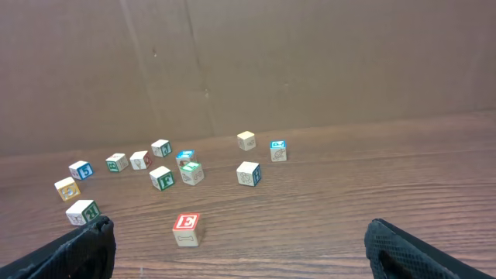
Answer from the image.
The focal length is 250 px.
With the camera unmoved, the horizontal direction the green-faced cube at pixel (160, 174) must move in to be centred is right.
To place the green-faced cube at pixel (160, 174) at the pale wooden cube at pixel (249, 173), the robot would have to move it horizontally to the right in the image.
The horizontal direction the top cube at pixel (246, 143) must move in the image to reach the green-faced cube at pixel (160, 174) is left.
